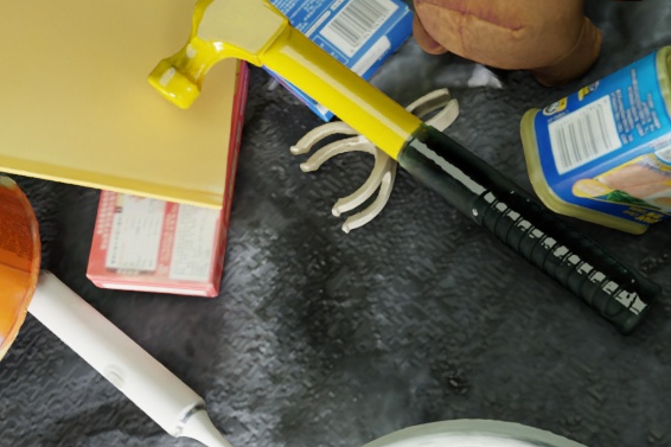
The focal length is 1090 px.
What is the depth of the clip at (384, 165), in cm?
64.0
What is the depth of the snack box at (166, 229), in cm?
66.4
